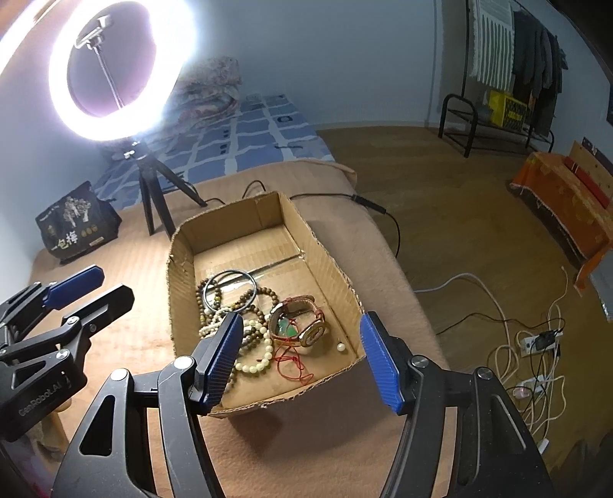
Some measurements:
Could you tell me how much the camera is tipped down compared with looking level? 47 deg
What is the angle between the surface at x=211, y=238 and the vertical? 10 deg
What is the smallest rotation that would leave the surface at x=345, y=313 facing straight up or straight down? 80 deg
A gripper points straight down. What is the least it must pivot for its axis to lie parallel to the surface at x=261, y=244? 88 deg
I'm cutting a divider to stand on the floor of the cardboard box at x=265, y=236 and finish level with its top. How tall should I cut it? 5.5 centimetres
